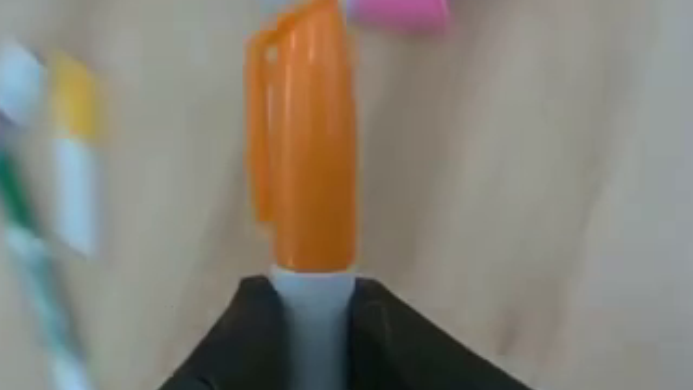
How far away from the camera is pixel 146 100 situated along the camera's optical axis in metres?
0.295

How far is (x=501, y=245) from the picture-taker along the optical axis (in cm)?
24.4

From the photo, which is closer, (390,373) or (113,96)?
(390,373)

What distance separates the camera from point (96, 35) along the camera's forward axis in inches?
12.17

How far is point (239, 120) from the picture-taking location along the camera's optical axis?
280 mm

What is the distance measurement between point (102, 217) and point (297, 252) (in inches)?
8.59

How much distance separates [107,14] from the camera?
0.309m

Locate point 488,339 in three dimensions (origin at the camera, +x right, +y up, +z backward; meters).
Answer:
(0.045, -0.047, -0.241)

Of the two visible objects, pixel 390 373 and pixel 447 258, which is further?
pixel 447 258

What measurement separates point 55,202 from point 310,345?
237 mm

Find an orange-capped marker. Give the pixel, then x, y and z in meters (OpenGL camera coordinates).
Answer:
(302,167), at (-0.006, 0.004, -0.095)

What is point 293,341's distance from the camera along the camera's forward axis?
100mm

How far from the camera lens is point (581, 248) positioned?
0.237m

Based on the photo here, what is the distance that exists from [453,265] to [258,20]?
12.5 centimetres

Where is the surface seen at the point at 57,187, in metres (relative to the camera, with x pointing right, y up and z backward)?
(-0.130, 0.003, -0.302)

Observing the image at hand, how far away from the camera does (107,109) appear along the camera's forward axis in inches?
11.83

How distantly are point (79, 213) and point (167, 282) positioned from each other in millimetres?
53
